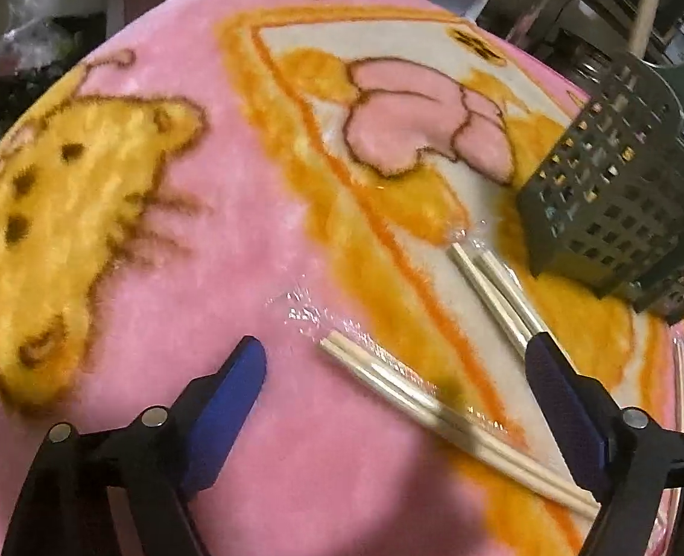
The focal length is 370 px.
Which is the closer of the two, the dark green slotted utensil basket at (x=631, y=189) or pixel (x=633, y=434)?
Pixel (x=633, y=434)
Estimate the camera's range to the pink cartoon blanket at (x=209, y=249). Write numbers in words.
Five inches
How far from the camera would you say pixel (x=456, y=359) is? Write numbers in words.
Five inches
How much is the distance from the dark green slotted utensil basket at (x=631, y=189) to the pink cartoon blanket at (x=209, y=249)? Write numbers in words.
Seven inches
Figure out whether pixel (x=463, y=401) or pixel (x=155, y=116) is nearer the camera.
Pixel (x=463, y=401)
